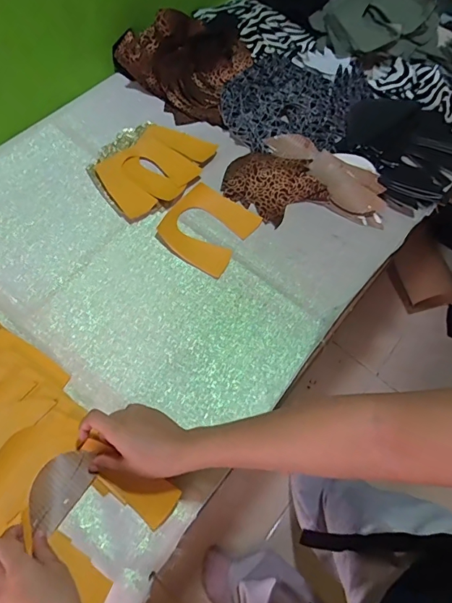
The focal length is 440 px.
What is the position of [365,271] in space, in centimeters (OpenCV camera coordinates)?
(20.5, -4.9, 67.4)

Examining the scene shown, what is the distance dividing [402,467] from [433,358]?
1.221m

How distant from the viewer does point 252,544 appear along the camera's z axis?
115.8 centimetres

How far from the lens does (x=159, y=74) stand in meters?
0.744

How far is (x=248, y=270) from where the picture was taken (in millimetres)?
649

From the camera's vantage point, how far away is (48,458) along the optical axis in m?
0.502

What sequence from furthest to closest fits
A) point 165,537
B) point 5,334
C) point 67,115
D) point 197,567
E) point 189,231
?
point 197,567, point 67,115, point 189,231, point 5,334, point 165,537

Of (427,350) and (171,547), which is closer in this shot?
(171,547)

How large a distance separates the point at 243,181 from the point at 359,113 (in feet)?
0.837

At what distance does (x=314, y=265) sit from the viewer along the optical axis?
2.200 feet

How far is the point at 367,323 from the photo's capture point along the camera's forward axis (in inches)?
57.49

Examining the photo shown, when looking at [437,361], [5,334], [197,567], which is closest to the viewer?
[5,334]

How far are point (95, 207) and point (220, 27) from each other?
16.22 inches

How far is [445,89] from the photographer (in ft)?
2.720

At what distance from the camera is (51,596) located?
1.265 feet

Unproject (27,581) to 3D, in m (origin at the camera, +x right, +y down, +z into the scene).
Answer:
(-0.173, 0.239, 0.387)

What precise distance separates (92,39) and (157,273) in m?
0.427

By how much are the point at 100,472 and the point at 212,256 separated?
32.2 centimetres

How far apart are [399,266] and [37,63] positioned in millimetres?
1260

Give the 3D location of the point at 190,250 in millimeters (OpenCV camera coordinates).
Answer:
(-55, -78, 643)

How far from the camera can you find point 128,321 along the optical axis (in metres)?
0.593

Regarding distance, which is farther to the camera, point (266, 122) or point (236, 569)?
point (236, 569)

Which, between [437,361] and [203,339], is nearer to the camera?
[203,339]
